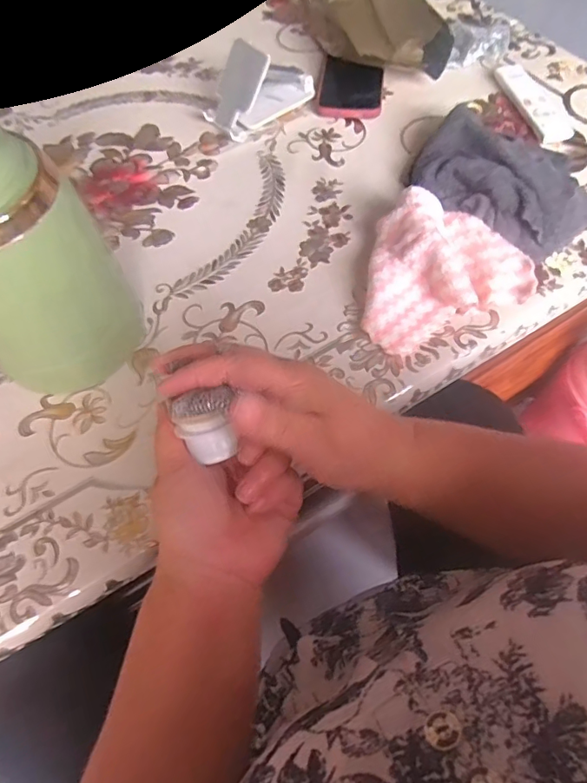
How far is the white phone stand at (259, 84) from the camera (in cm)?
59.5
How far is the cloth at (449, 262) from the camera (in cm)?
46.4
